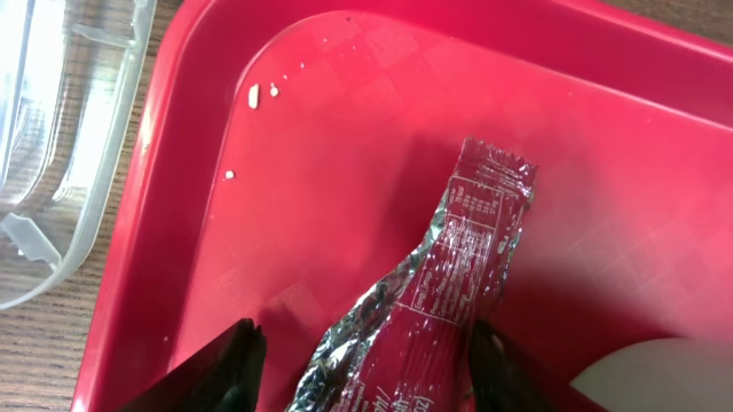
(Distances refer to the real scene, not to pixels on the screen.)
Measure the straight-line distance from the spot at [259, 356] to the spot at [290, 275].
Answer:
0.022 metres.
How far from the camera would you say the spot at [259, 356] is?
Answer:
0.094 metres.
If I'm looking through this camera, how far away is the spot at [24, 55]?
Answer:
0.093 metres.
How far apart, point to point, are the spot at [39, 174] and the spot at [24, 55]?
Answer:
0.030 metres.
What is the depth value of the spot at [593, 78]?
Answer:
0.117 metres.
